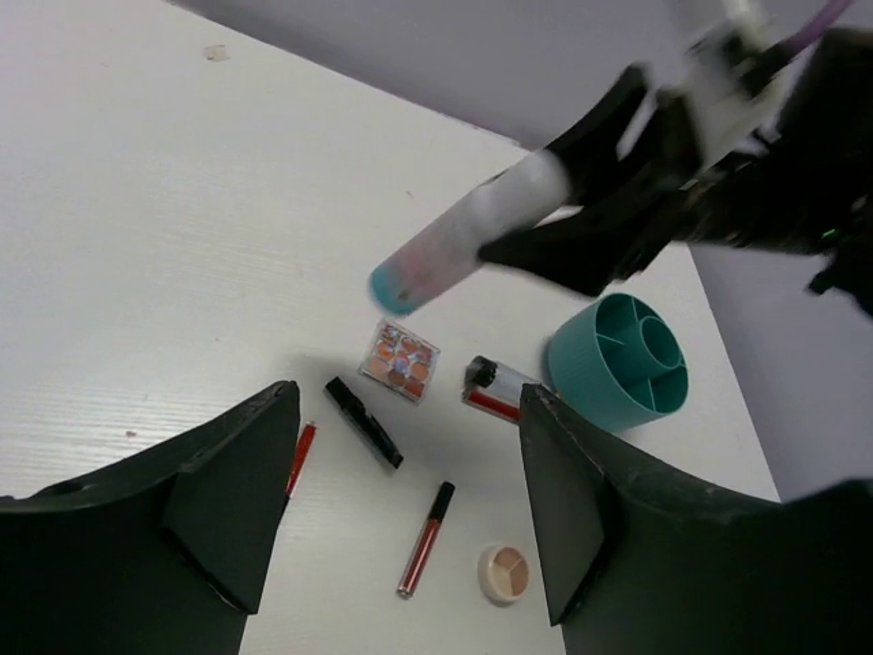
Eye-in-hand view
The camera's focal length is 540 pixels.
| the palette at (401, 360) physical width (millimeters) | 71 |
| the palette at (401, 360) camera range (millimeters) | 538 |
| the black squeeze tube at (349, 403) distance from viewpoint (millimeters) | 477 |
